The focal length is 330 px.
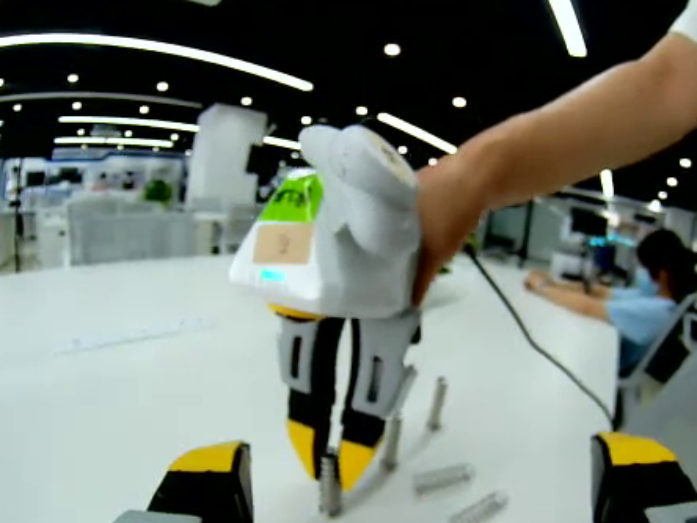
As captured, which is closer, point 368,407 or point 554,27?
point 368,407

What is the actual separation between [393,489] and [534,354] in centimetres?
42.0

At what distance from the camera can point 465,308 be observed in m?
0.782

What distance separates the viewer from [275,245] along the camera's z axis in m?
0.120

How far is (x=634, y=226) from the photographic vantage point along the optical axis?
4.133 metres

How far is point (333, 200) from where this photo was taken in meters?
0.112

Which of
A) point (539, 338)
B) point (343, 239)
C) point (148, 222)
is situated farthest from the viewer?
point (148, 222)

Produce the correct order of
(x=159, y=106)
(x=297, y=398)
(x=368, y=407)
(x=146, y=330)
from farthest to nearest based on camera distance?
1. (x=159, y=106)
2. (x=146, y=330)
3. (x=297, y=398)
4. (x=368, y=407)

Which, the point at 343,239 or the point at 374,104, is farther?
the point at 374,104

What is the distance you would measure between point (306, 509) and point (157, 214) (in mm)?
1044

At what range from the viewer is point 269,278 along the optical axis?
119mm

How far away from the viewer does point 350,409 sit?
0.569ft

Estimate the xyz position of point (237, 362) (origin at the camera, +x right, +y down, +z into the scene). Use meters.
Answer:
(-0.151, 0.128, 0.413)

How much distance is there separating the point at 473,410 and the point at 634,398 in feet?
2.980

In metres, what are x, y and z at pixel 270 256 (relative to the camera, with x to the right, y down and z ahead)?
(-0.029, -0.002, 0.120)

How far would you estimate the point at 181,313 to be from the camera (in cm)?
55.7

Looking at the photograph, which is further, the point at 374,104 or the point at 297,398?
the point at 374,104

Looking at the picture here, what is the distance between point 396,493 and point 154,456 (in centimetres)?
21.0

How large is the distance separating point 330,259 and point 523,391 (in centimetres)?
39.8

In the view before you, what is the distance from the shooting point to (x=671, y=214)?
3946 millimetres

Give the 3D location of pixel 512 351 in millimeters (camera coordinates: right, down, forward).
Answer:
(287, 158, 523)

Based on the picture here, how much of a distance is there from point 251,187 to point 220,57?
103.50 inches

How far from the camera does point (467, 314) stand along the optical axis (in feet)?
2.379
